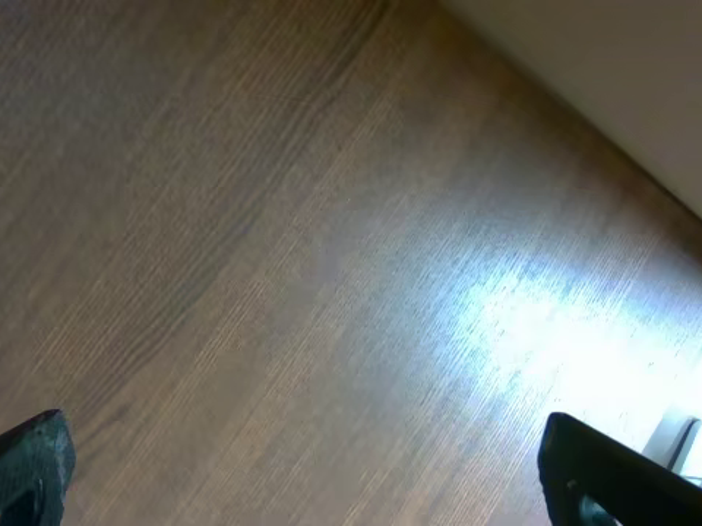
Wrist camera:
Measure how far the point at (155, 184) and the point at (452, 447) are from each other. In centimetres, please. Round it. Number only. 30
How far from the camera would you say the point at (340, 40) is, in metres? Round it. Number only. 0.34
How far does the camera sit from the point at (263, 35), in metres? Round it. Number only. 0.33
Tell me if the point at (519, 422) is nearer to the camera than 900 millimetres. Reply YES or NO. YES.
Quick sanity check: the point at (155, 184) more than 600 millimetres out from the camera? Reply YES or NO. NO.
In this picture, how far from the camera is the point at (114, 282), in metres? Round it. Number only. 0.31
